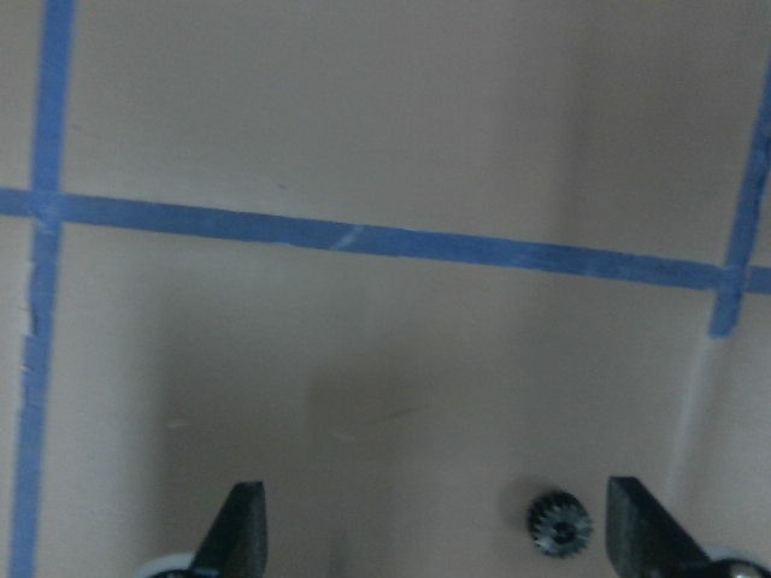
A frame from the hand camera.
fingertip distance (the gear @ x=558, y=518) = 68 mm
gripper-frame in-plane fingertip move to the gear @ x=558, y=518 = right by 48 mm, then down by 29 mm
